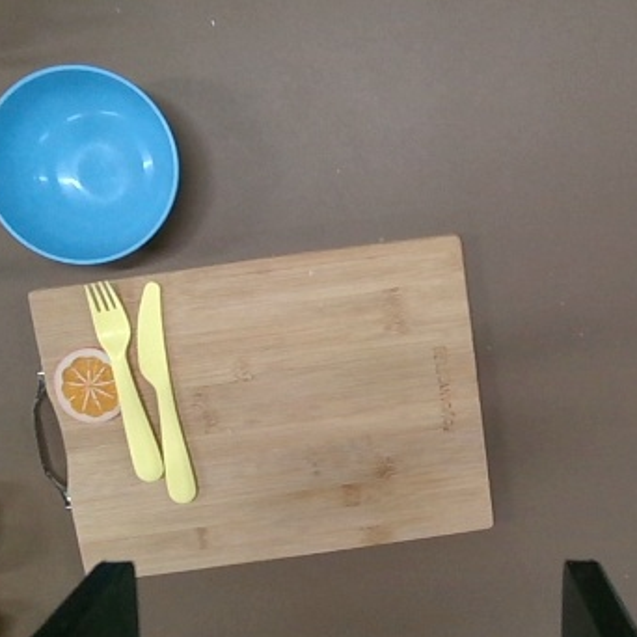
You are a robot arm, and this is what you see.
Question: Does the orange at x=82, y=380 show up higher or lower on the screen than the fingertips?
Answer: higher

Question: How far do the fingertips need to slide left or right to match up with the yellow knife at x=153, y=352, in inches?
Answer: left 6.9in

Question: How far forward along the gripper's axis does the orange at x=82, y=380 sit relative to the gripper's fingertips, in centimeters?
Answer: 38.4cm

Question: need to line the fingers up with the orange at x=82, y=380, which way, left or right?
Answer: left

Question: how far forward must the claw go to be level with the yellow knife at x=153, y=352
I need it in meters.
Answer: 0.385m

